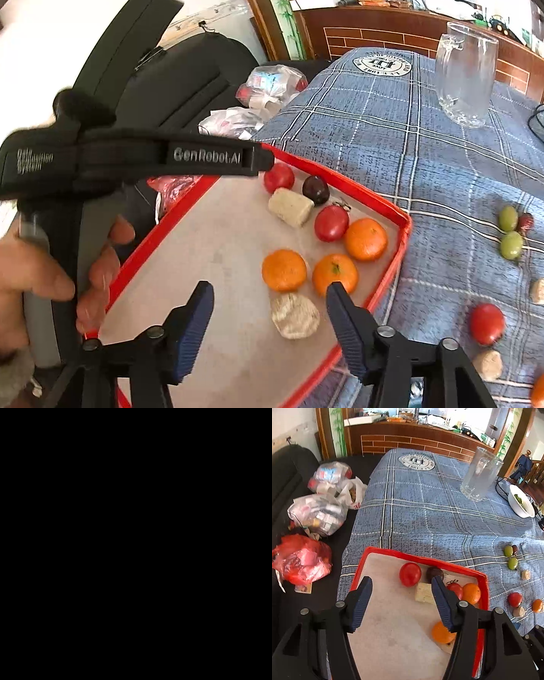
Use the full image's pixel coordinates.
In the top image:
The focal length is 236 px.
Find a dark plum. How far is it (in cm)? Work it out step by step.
Pixel: (316, 189)
Endpoints: (305, 180), (328, 200)
Span in pixels = sqrt((328 - 305)**2 + (200 - 180)**2) = 30 px
Actual span ~ 2.9 cm
Depth = focal length * actual span / span in pixels = 236 * 2.9 / 30 = 22.8 cm
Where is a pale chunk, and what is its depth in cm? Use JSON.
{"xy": [295, 315], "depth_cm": 15.6}
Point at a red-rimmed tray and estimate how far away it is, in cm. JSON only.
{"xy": [404, 226], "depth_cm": 17.6}
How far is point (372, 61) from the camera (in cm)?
36.2
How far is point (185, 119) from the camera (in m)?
0.83
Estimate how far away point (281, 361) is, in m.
0.16
